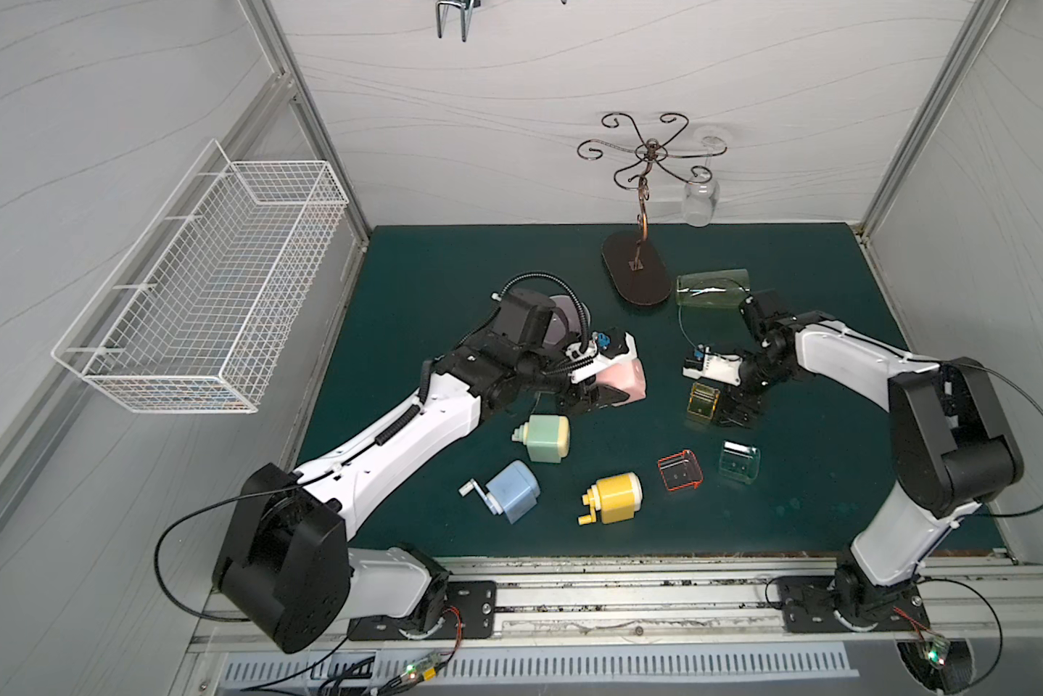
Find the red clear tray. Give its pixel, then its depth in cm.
(681, 470), 87.9 cm
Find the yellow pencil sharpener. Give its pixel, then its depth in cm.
(612, 498), 77.4 cm
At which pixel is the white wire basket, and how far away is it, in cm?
(205, 307), 69.9 cm
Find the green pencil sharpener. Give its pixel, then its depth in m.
(546, 437), 0.840 m
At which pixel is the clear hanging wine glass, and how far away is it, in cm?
(701, 195), 100.6 cm
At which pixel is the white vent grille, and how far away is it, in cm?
(479, 667), 71.2 cm
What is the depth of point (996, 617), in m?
0.680
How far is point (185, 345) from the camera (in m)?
0.666
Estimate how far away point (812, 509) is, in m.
0.846
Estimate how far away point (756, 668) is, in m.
0.712
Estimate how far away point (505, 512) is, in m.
0.785
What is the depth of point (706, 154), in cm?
93.4
